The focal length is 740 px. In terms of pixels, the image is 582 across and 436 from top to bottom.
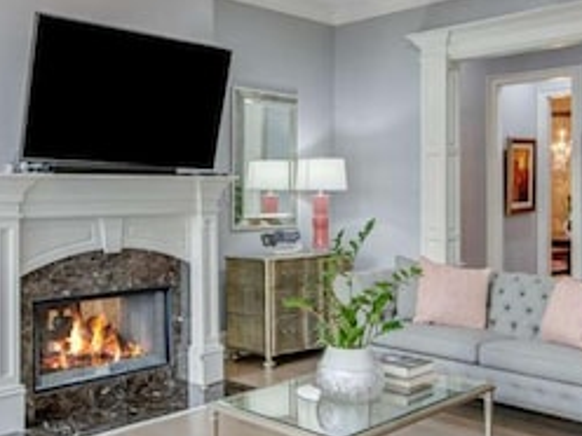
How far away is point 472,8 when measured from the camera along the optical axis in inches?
225

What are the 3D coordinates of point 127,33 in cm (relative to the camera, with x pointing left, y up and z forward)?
(95, 107, 422)

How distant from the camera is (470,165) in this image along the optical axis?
23.3 ft

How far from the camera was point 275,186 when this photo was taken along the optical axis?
19.6 feet

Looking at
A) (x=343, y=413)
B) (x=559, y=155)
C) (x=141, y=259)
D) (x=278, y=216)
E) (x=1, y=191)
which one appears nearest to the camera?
(x=343, y=413)

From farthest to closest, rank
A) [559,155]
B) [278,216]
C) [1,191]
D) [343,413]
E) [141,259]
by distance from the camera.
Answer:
[559,155]
[278,216]
[141,259]
[1,191]
[343,413]

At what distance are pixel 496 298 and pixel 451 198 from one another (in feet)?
4.44

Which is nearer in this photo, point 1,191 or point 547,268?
point 1,191

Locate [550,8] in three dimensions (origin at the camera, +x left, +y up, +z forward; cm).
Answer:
(-176, 144, 519)

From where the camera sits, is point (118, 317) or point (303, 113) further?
point (303, 113)

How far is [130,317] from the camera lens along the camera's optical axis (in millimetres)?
4939

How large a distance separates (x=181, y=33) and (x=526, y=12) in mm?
2422

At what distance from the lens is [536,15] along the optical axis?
5.26m

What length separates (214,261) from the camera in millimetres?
5091

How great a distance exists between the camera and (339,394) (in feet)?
10.4

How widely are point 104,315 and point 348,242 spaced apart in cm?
237

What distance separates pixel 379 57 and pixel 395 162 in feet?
2.99

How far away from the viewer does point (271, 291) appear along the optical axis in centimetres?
553

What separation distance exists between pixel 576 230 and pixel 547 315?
2950mm

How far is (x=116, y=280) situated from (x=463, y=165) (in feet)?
12.2

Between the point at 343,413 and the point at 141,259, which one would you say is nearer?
the point at 343,413

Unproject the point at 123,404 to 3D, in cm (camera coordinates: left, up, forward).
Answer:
(105, -116, 456)

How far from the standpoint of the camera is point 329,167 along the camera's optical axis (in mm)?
5961
